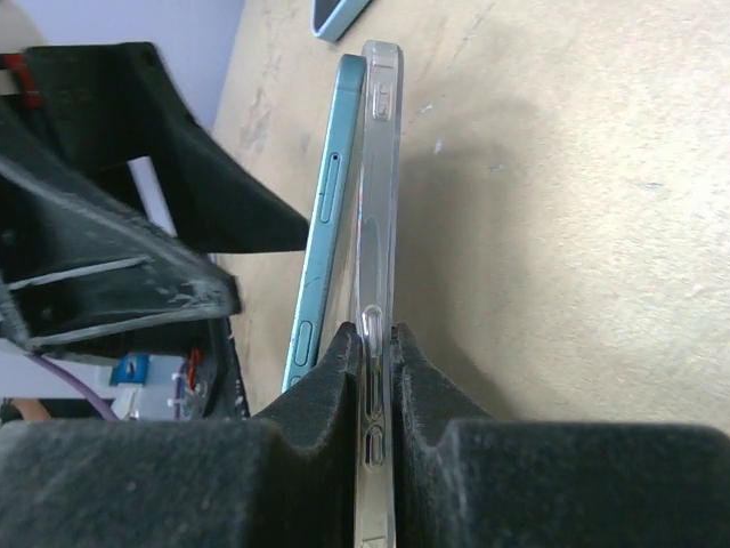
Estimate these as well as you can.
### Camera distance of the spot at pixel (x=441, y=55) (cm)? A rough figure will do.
20

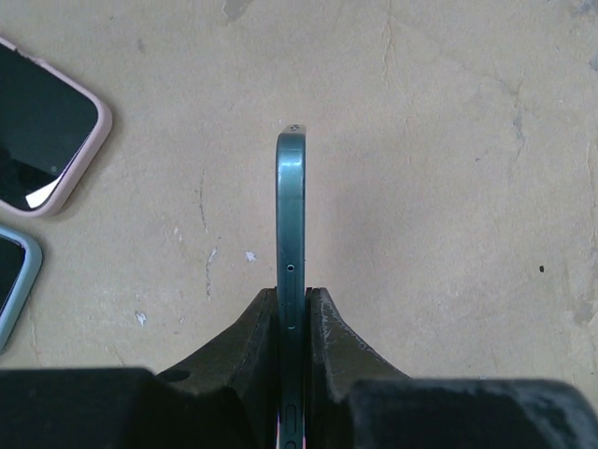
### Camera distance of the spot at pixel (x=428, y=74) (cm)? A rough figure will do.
25

